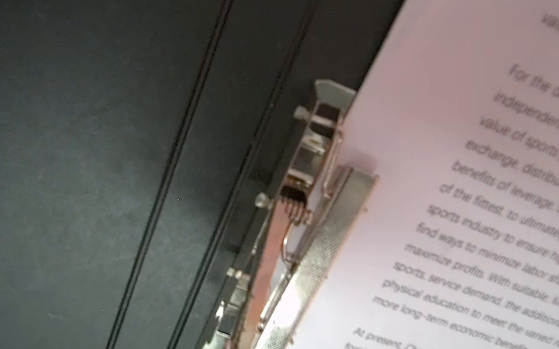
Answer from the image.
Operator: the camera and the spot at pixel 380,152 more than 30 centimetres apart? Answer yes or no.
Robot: no
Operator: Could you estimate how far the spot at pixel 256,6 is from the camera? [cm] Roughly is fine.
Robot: 10 centimetres
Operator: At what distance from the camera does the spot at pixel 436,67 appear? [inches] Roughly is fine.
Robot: 4 inches
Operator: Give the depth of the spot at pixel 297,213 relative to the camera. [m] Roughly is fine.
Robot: 0.11 metres
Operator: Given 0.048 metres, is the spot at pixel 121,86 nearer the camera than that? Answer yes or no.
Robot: no
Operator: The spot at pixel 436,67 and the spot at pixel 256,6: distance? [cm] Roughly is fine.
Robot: 5 centimetres
